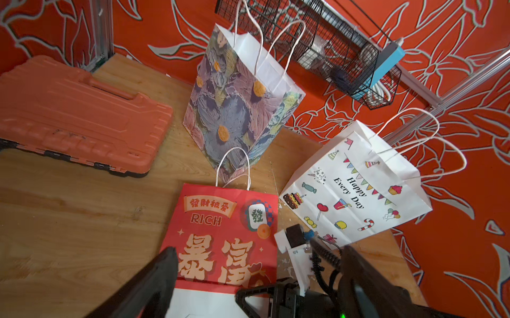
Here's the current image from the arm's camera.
Input: Along the line the hand is pointing, how far ahead of the fingertips does the red bag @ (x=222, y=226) lie?
(A) 8.6 cm
(B) 80.7 cm
(C) 18.1 cm
(D) 38.2 cm
Output: C
Input: Is the red bag sitting left or right of the fingertips?
(A) right
(B) left
Output: B
